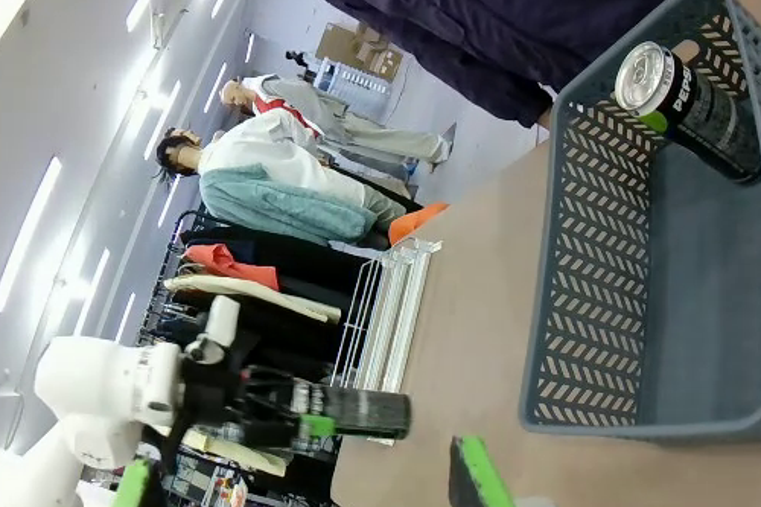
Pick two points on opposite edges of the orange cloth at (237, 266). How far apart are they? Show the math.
True size ≈ 34.2 cm
Edge pixels: (192, 246), (277, 285)
Apparent size = √((277 - 192)² + (285 - 246)²) = 94 px
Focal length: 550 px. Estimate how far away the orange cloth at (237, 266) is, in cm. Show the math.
Distance = focal length × true size / apparent size = 550 × 34.2 / 94 = 200.1 cm
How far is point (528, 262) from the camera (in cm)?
67.9
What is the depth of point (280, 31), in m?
5.47
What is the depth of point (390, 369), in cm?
101.6
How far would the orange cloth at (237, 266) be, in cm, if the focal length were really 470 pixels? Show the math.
Distance = focal length × true size / apparent size = 470 × 34.2 / 94 = 171.0 cm
